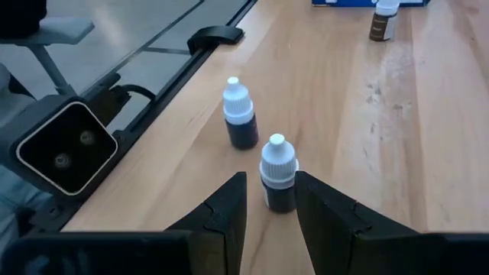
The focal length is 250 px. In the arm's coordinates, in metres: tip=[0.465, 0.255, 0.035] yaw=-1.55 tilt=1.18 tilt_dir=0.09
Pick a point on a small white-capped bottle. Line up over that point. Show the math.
Small white-capped bottle: pixel (279, 183)
Going straight down, the gripper lands at: (269, 180)
Offset right in the picture ≈ 0.004 m
Offset up in the picture ≈ -0.001 m
Picture right, in the arm's axes = (cos(yaw), sin(yaw)) = (cos(-1.55), sin(-1.55)) = (0.021, -1.000)
Picture up, in the arm's axes = (-sin(yaw), cos(yaw)) = (1.000, 0.021)
Move = offset right × picture right + offset up × picture up = 0.004 × (0.021, -1.000) + (-0.001) × (1.000, 0.021) = (-0.001, -0.004) m
Target = tip + move = (0.465, 0.255) + (-0.001, -0.004) = (0.464, 0.251) m
Distance to move = √((-0.001)² + (-0.004)²) = 0.004 m
Lined up before moving (within 0.02 m)? 0.004 < 0.02, so yes
